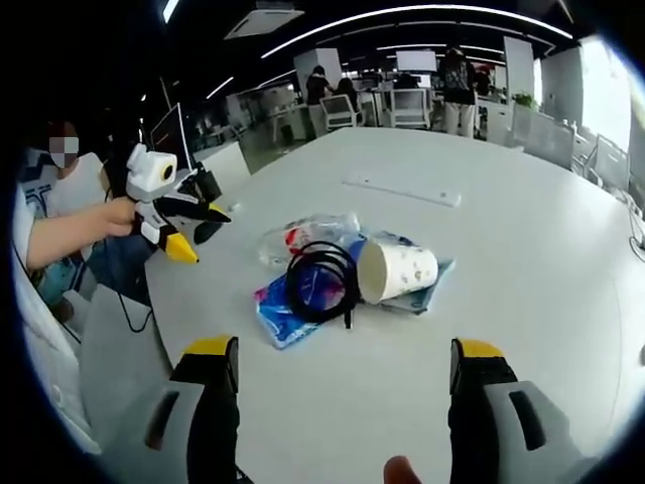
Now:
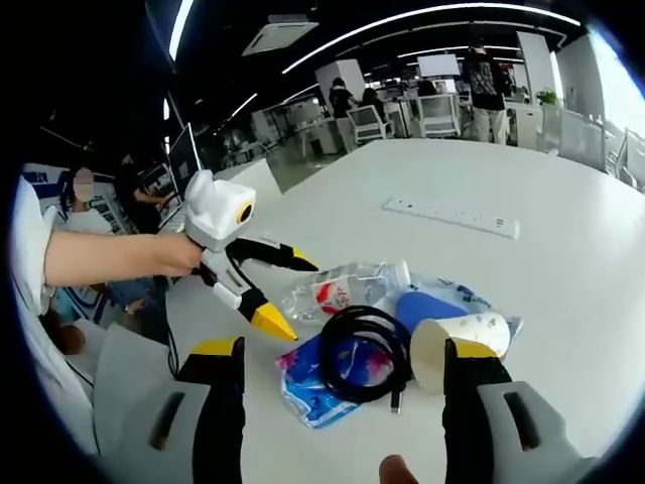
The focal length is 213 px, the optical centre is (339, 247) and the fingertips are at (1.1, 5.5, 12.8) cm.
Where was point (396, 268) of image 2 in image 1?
[348, 218]
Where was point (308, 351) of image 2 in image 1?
[278, 285]
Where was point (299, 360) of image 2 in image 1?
[270, 293]
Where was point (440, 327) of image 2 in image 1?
[380, 250]
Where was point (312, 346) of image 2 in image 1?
[281, 282]
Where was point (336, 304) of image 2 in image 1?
[300, 244]
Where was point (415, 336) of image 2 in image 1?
[360, 260]
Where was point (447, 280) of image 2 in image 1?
[391, 232]
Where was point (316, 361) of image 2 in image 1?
[284, 292]
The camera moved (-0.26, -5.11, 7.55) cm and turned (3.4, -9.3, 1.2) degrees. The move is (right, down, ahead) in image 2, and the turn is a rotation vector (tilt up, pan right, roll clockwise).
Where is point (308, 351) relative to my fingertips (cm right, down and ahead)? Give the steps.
Same point in image 1: (278, 285)
Lens distortion: too large to triangulate
Depth ≈ 24.1 cm
Right of the camera ≈ -3.8 cm
Down from the camera ≈ 13.0 cm
From the fingertips = (right, down, depth) − fingertips = (-3.8, 13.0, 24.1) − (1.1, 5.5, 12.8) = (-4.9, 7.5, 11.3) cm
If I closed now, would that point be between the fingertips? no
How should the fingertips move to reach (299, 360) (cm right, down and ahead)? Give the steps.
Same point in image 1: (270, 293)
Lens distortion: too large to triangulate
Depth ≈ 23.3 cm
Right of the camera ≈ -4.9 cm
Down from the camera ≈ 14.0 cm
From the fingertips = (right, down, depth) − fingertips = (-4.9, 14.0, 23.3) − (1.1, 5.5, 12.8) = (-6.0, 8.5, 10.5) cm
If I closed now, would that point be between the fingertips? no
